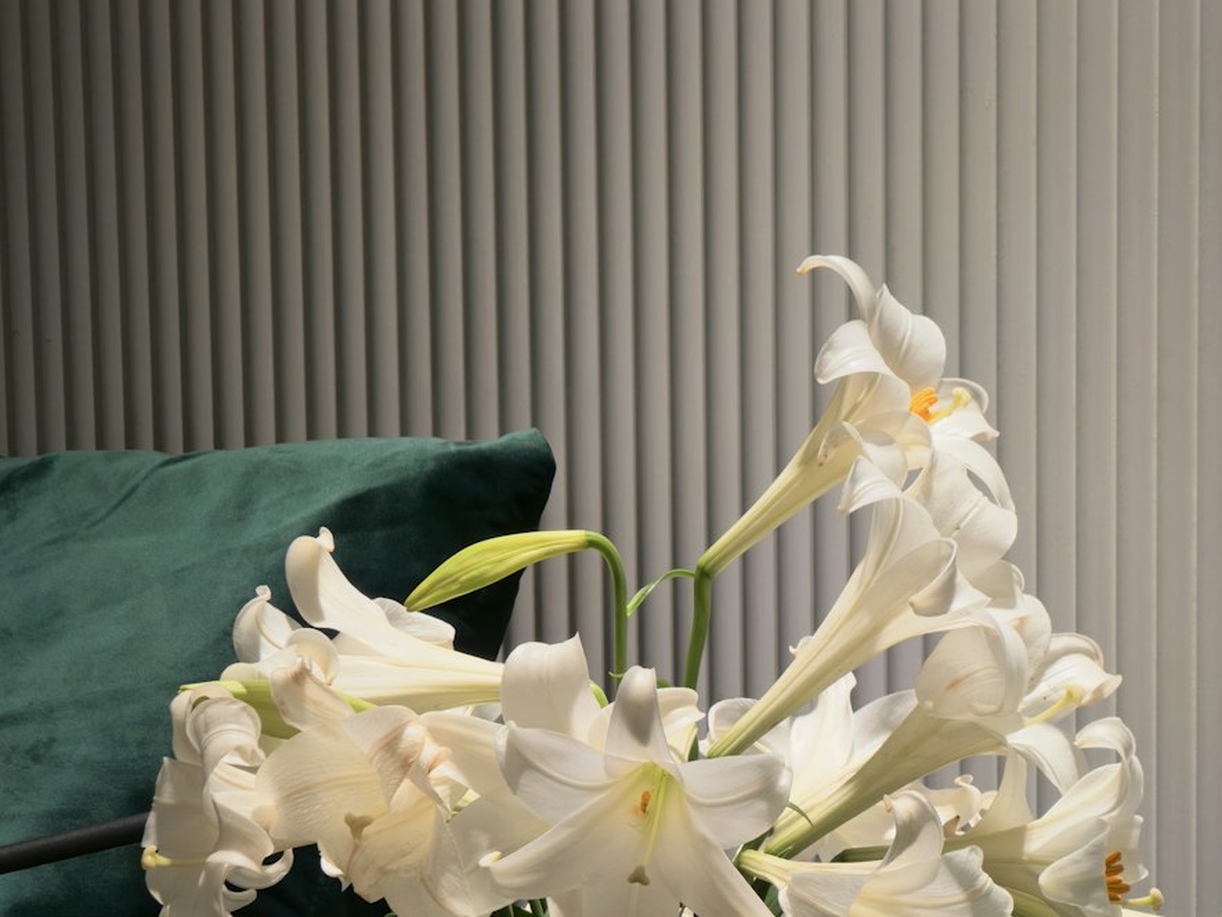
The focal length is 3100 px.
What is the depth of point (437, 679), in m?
1.347
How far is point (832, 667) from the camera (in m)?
1.342
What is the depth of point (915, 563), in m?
1.306
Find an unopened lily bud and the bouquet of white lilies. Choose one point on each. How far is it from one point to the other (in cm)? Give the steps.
Unopened lily bud: at (495, 563), depth ≈ 139.5 cm
Bouquet of white lilies: at (669, 838), depth ≈ 123.8 cm
Offset across the image ≈ 15.0 cm
Depth offset = 139.5 − 123.8 = 15.7 cm
Total distance = √(offset across the image² + depth offset²) = √(15.0² + 15.7²) = 21.7 cm
